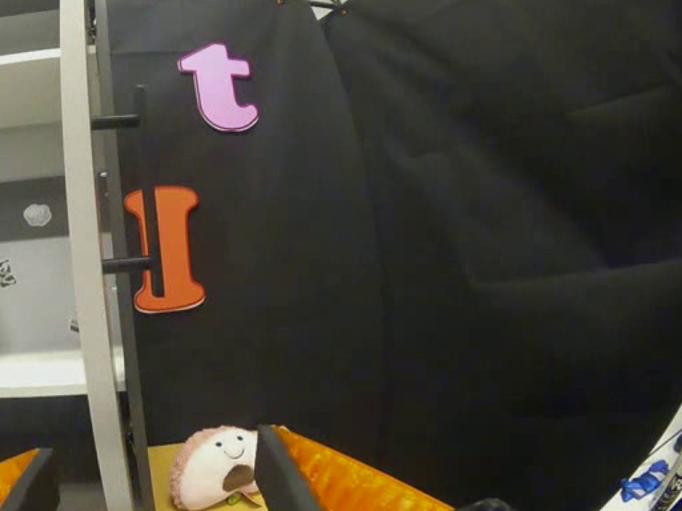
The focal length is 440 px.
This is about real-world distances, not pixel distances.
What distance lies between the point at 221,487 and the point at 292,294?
54.8cm

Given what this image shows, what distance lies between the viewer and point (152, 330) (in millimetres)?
895

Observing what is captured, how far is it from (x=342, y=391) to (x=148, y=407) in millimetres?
530

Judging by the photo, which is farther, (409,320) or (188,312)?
(409,320)

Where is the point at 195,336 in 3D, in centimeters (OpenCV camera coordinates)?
(-33.8, 21.9, 94.8)

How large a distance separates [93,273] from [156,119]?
857 millimetres

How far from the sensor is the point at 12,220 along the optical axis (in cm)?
59.8

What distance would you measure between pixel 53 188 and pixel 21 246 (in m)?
0.143

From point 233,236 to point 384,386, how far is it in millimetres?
653

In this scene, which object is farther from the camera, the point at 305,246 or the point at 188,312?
the point at 305,246

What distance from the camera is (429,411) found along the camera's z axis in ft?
3.559

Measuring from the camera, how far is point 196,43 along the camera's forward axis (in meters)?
0.983

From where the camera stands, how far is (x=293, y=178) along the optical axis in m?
1.082

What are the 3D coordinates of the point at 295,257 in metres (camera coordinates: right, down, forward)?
(-0.117, 0.006, 1.074)

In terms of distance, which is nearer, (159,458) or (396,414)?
(159,458)

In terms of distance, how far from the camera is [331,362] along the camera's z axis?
1124 millimetres

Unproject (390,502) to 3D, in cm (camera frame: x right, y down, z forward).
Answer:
(2.3, 7.5, 10.2)

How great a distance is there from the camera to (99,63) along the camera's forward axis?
401 millimetres

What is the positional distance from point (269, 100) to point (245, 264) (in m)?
0.500

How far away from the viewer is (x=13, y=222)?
0.600 meters

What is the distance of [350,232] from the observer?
1.155 metres
